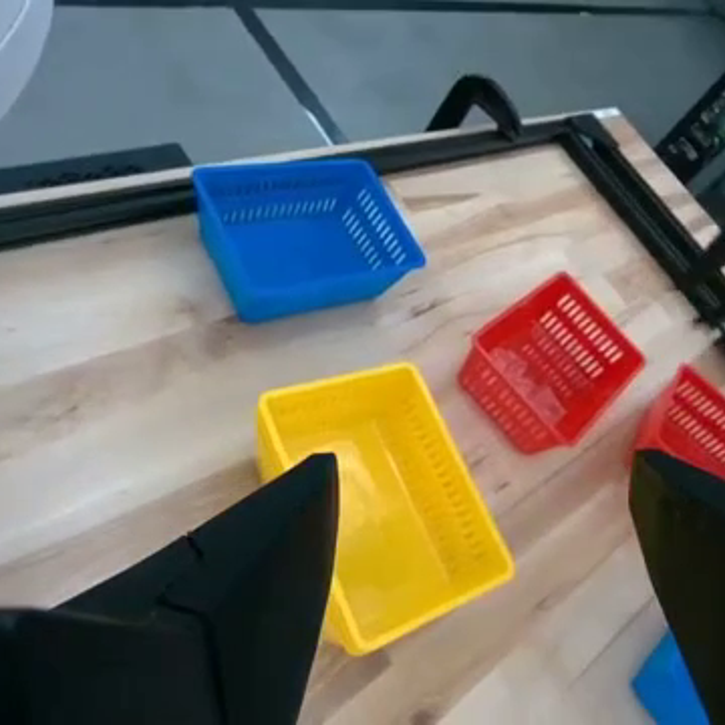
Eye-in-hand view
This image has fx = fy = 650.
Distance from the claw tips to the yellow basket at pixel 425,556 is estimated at 14 inches.
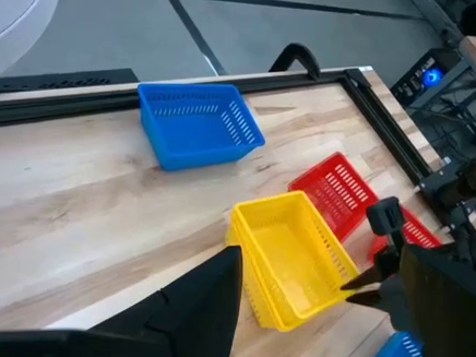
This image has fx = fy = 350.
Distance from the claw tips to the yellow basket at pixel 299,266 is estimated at 16 inches.
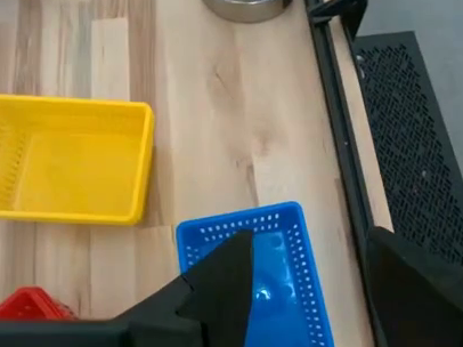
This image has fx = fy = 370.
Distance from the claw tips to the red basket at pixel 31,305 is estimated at 12 inches.
